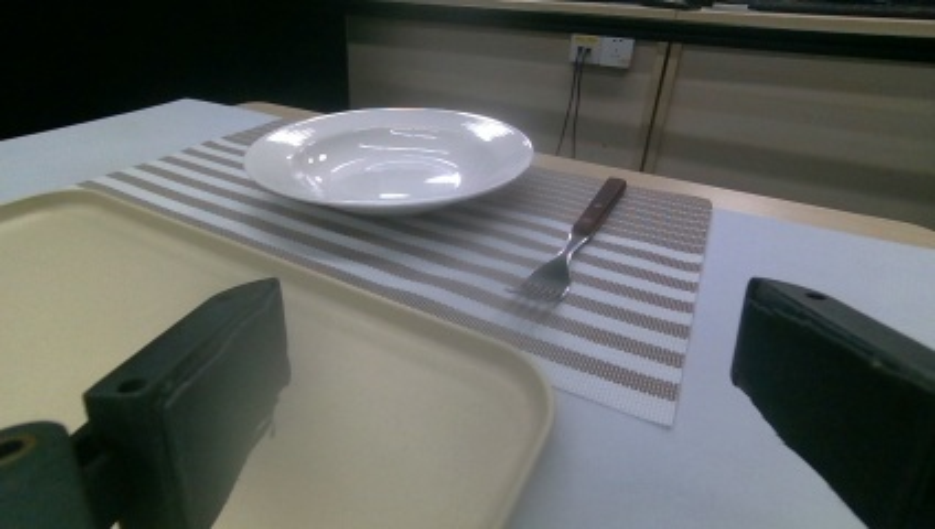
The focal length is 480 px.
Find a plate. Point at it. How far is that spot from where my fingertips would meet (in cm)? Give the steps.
Where the fingertips would meet: pixel (504, 301), depth ≈ 11.2 cm
Plate: pixel (380, 159), depth ≈ 40.7 cm
Forward = object depth − fingertip depth = 40.7 − 11.2 = 29.5 cm
Right of the fingertips ≈ -8.1 cm
Down from the fingertips ≈ -9.8 cm
Distance = √(forward² + right² + down²) = √(29.5² + (-8.1)² + (-9.8)²) = 32.1 cm
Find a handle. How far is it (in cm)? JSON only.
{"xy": [603, 203], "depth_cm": 33.8}
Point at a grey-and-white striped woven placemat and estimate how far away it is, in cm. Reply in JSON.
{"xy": [439, 258], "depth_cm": 29.0}
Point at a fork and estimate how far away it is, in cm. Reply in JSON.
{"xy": [547, 285], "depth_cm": 26.7}
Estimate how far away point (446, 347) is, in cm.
21.7
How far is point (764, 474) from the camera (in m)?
0.169
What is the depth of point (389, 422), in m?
0.183
